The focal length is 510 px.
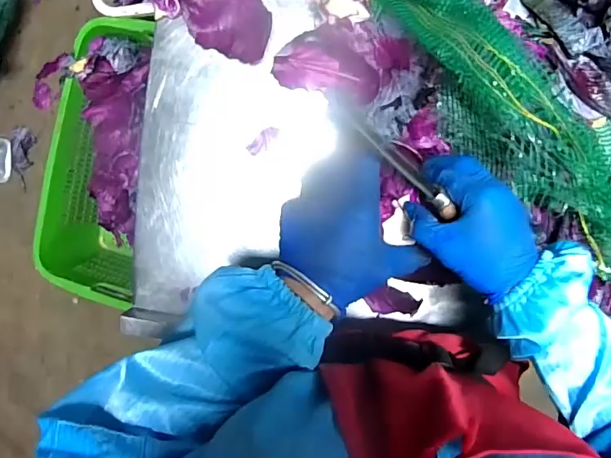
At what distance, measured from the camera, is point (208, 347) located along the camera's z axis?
345mm

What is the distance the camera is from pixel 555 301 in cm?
32.2

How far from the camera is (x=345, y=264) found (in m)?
0.38

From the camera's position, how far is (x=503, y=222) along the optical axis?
350mm

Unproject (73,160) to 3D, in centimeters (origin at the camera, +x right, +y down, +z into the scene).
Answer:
(-51.8, -13.4, 103.2)

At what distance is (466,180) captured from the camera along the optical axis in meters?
0.37

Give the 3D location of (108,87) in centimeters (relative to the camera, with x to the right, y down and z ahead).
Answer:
(-43.3, -28.9, 100.2)

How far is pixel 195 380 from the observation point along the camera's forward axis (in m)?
0.34

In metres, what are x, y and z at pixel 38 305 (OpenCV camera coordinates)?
(-0.726, 0.239, 1.236)

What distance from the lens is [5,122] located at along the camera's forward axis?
1.19 m

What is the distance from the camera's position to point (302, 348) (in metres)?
0.34

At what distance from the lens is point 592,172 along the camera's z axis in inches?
17.02
